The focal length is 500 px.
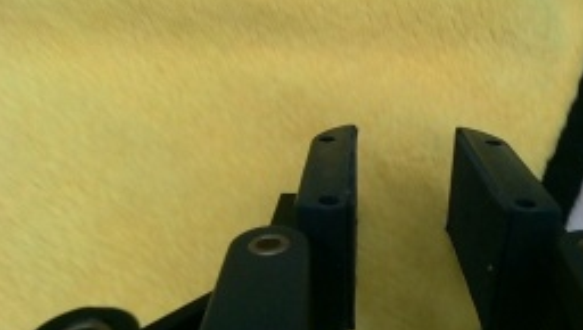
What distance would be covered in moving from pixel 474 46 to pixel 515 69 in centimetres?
1.3

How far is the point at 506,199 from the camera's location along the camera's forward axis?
73 millimetres

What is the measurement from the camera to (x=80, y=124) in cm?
13.4

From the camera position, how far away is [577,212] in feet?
0.360

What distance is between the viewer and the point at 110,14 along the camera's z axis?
0.483 feet

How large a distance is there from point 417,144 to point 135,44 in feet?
0.274

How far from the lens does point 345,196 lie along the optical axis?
0.075 m

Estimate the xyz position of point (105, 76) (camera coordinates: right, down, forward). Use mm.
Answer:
(-49, -24, 140)

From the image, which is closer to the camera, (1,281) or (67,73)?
(1,281)

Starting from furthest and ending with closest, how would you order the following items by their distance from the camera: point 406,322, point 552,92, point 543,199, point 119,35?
point 119,35
point 552,92
point 406,322
point 543,199

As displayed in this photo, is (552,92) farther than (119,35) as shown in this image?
No

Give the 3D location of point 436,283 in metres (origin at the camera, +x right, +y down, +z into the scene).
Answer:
(0.032, 0.026, 0.105)

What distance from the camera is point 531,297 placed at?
74 mm

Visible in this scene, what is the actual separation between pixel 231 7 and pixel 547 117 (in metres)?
0.093

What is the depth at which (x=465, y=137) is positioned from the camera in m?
0.095

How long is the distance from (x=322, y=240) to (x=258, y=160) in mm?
48

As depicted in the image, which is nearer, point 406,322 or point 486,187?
point 486,187

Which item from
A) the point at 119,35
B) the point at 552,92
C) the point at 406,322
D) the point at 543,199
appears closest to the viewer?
the point at 543,199

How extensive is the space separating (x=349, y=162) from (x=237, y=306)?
3.6 centimetres

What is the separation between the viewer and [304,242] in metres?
0.071

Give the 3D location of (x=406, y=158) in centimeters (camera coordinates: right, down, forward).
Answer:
(2.6, -0.2, 11.0)

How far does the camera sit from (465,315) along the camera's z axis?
0.319 ft
